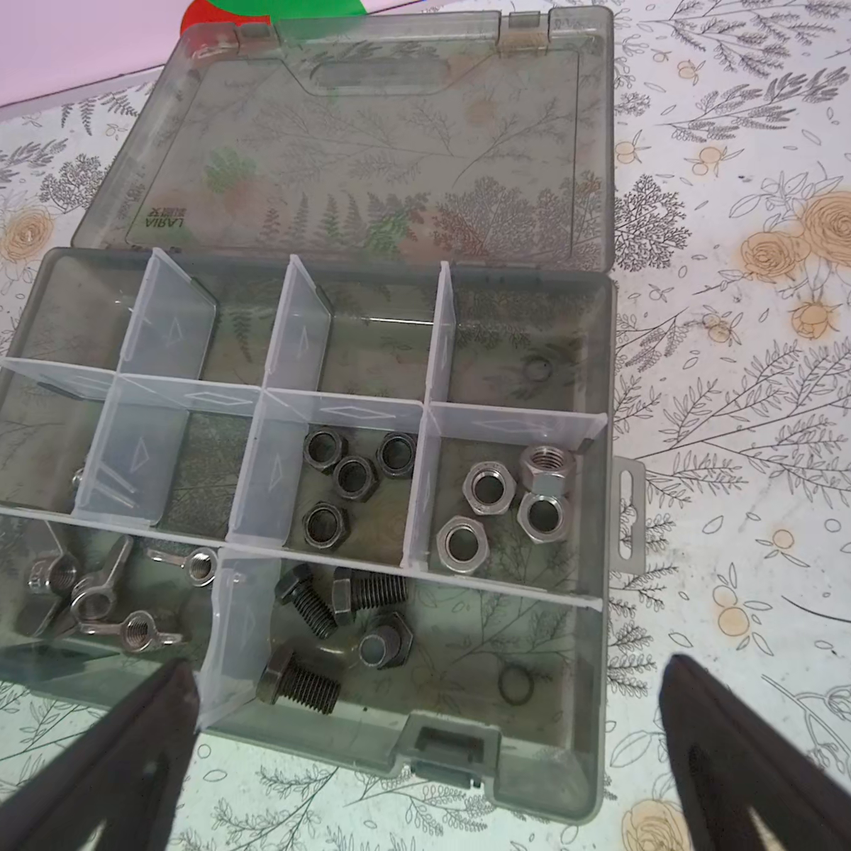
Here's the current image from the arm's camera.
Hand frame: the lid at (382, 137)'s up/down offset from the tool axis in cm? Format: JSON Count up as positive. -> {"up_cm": 10.2}
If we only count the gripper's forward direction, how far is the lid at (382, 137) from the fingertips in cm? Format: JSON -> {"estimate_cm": 29.6}
